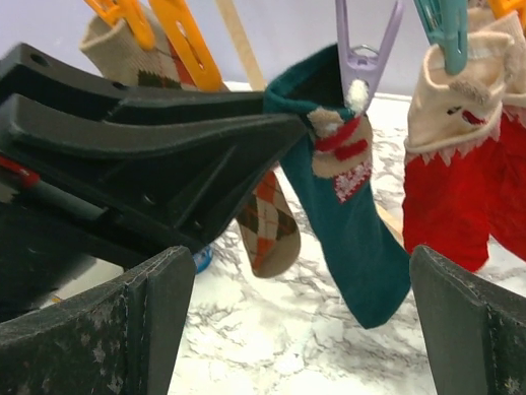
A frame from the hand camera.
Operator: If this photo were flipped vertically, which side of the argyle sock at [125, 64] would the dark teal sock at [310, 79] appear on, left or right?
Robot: Right
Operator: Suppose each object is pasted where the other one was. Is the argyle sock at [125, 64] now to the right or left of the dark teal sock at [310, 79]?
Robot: Right
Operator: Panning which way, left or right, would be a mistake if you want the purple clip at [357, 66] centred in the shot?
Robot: Left
